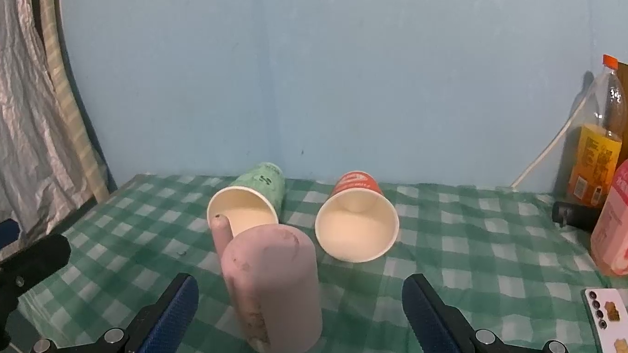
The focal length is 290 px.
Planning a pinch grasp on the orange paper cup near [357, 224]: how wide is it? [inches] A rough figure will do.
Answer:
roughly 3 inches
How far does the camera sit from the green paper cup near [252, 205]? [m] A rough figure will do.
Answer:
roughly 0.36 meters
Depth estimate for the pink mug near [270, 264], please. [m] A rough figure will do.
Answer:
roughly 0.18 meters
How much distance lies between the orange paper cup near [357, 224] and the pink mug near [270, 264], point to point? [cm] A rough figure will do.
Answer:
roughly 17 centimeters
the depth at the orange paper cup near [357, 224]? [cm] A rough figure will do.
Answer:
roughly 33 centimeters
